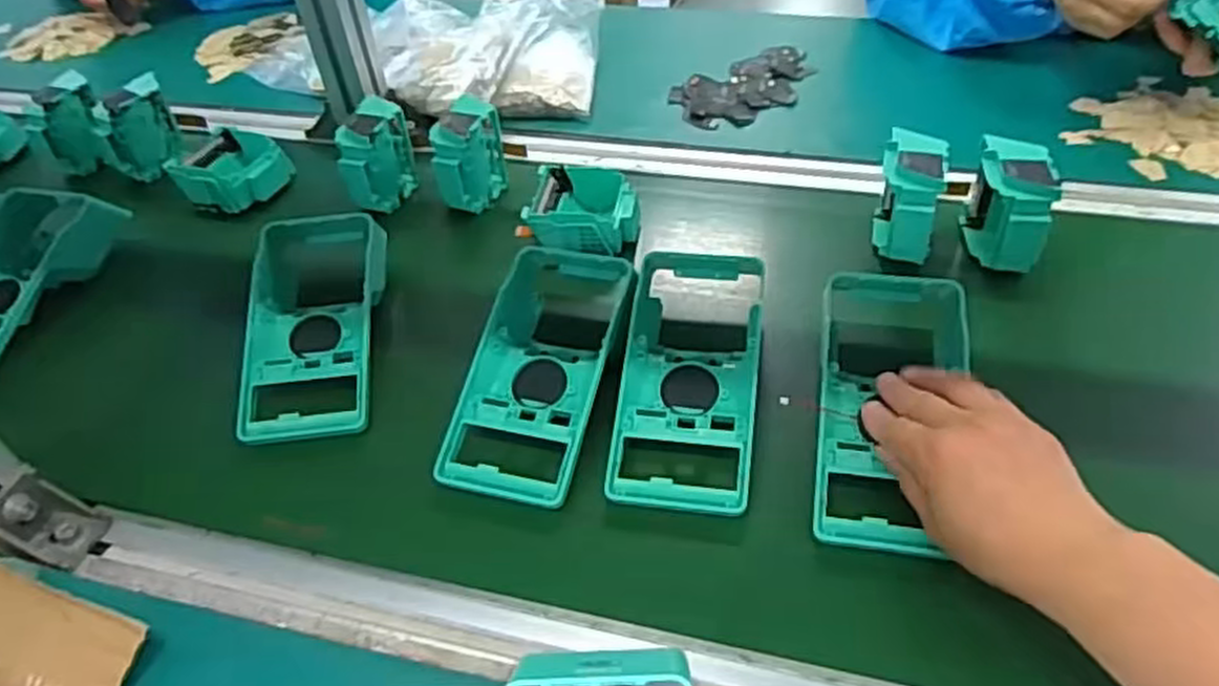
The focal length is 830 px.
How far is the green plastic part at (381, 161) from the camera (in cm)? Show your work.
Edges: (366, 97), (389, 213)
Actual span ≈ 9.8 cm
Span in pixels = sqrt((389 - 366)^2 + (213 - 97)^2) = 118 px
Distance = focal length * actual span / span in pixels = 830 * 9.8 / 118 = 68.9 cm
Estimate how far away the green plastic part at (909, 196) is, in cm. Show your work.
Edges: (920, 133), (899, 262)
Actual span ≈ 9.4 cm
Span in pixels = sqrt((920 - 899)^2 + (262 - 133)^2) = 131 px
Distance = focal length * actual span / span in pixels = 830 * 9.4 / 131 = 59.6 cm
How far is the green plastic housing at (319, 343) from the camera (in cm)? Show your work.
Edges: (322, 215), (298, 440)
Actual span ≈ 15.3 cm
Span in pixels = sqrt((322 - 298)^2 + (440 - 215)^2) = 226 px
Distance = focal length * actual span / span in pixels = 830 * 15.3 / 226 = 56.2 cm
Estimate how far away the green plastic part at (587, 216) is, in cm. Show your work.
Edges: (521, 211), (640, 211)
Actual span ≈ 9.2 cm
Span in pixels = 640 - 521 = 119 px
Distance = focal length * actual span / span in pixels = 830 * 9.2 / 119 = 64.2 cm
